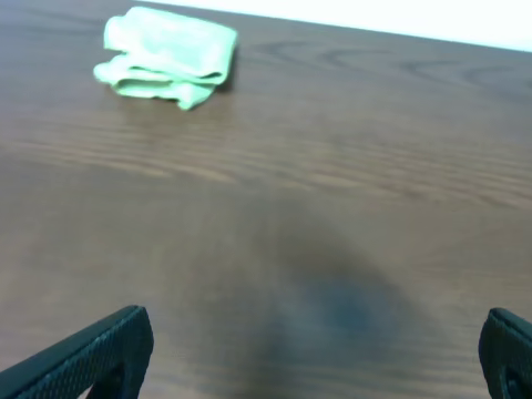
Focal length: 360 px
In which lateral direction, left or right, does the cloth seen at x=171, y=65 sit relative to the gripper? left
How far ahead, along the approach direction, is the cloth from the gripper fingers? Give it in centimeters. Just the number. 32.7
